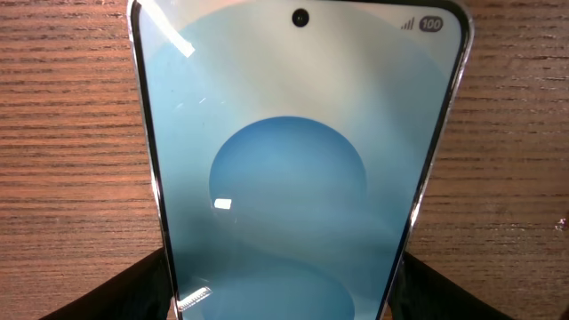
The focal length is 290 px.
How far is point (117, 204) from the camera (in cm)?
8.8
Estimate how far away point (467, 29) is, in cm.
6.5
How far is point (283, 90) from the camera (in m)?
0.07
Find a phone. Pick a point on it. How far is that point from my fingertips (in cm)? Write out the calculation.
Where the fingertips would meet: pixel (282, 262), depth ≈ 9.5 cm
Phone: pixel (299, 89), depth ≈ 6.5 cm
Ahead = object depth - fingertip depth = 6.5 - 9.5 = -3.0 cm
Right of the fingertips ≈ 0.4 cm
Down from the fingertips ≈ -5.0 cm
Total distance = √(ahead² + right² + down²) = √((-3.0)² + 0.4² + (-5.0)²) = 5.8 cm
